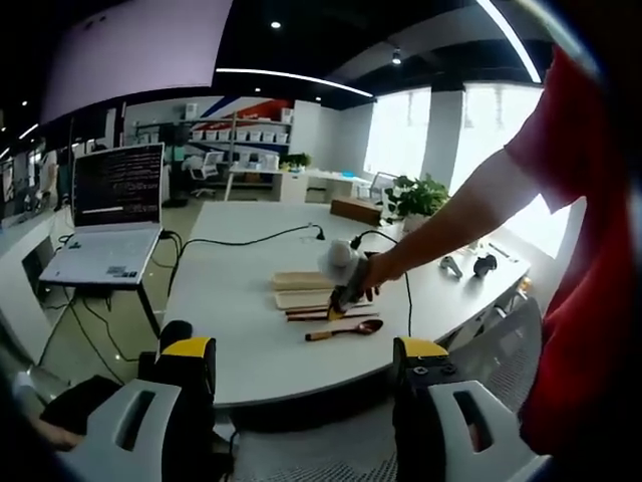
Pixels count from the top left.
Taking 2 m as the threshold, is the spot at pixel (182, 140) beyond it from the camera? yes
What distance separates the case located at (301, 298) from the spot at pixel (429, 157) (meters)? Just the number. 3.68
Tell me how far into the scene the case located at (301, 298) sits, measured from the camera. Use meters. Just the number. 0.53
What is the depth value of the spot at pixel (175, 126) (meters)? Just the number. 3.89
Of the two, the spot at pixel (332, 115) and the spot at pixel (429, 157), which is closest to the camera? spot at pixel (429, 157)
